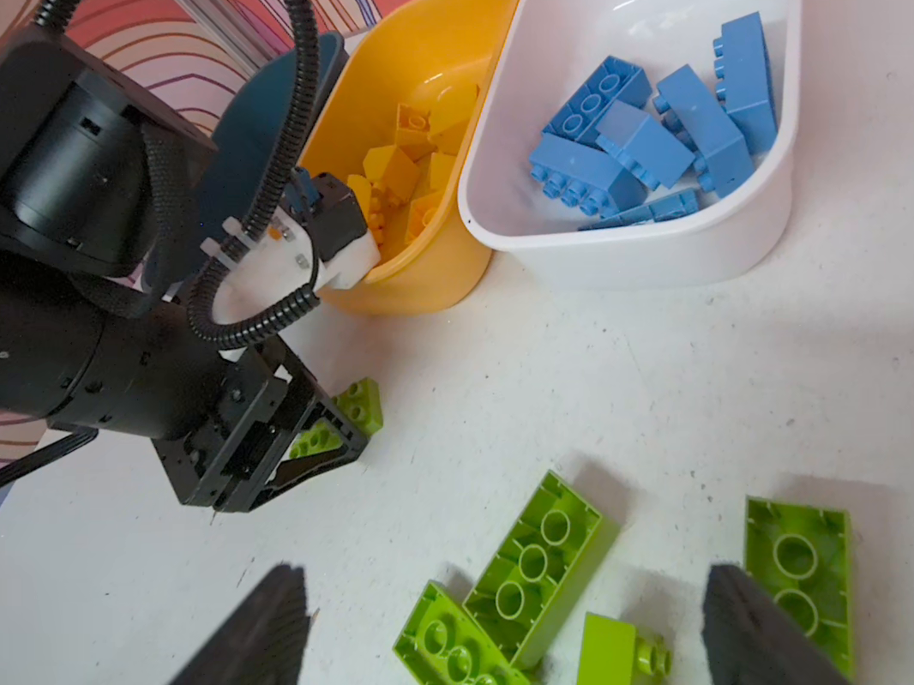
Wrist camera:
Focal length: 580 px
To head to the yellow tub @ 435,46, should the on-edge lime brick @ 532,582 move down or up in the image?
Up.
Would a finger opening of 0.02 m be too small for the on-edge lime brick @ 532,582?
Yes.
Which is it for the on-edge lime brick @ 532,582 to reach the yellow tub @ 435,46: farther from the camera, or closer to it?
Farther.
